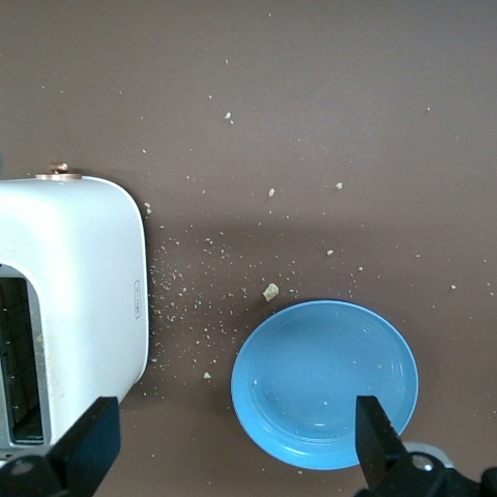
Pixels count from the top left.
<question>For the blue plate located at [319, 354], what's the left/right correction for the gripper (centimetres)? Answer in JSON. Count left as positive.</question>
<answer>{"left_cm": -6.9}</answer>
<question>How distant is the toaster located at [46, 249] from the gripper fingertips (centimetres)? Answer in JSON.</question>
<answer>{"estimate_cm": 17.8}</answer>
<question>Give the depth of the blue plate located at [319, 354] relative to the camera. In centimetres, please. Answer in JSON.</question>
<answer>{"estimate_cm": 43.4}</answer>
